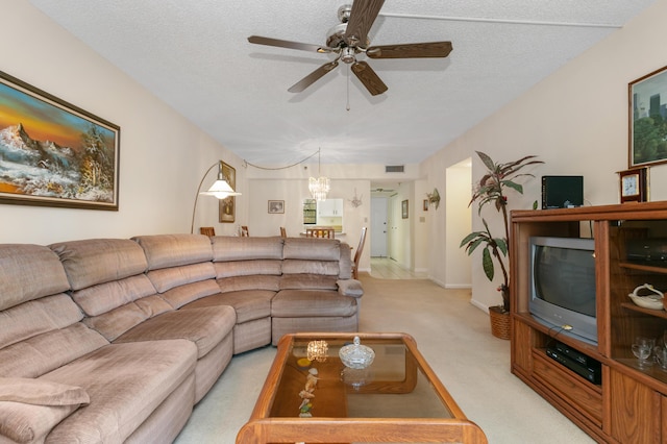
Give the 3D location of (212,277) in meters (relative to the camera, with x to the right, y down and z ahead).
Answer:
(-1.24, 0.57, 2.96)

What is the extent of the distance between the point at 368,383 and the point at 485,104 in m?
3.23

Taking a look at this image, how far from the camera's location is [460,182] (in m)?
5.08

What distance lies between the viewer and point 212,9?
1.85 metres

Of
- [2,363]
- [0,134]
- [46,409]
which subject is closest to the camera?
[46,409]

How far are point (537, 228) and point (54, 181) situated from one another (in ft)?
11.4

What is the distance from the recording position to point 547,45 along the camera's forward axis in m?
2.21

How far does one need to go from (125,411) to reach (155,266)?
57.4 inches

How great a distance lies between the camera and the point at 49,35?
6.40 feet

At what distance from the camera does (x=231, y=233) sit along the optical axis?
18.7 feet

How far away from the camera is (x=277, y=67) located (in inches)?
101

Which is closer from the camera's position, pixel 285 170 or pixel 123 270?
pixel 123 270

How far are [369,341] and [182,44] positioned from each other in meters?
2.57

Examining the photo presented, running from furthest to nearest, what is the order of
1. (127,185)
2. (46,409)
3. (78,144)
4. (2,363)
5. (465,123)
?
1. (465,123)
2. (127,185)
3. (78,144)
4. (2,363)
5. (46,409)

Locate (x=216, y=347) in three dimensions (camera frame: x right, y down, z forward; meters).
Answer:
(-0.82, 0.88, 2.03)

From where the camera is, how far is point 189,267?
2740 millimetres

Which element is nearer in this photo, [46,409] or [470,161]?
[46,409]

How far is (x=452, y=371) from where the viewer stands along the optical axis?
2.29 m

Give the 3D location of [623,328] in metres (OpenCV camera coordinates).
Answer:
(1.52, 0.56, 1.53)

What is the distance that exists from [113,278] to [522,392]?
2884 mm

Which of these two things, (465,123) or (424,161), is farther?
(424,161)

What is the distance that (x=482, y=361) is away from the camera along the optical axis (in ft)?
8.11

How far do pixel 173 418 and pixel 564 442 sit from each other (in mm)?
2055
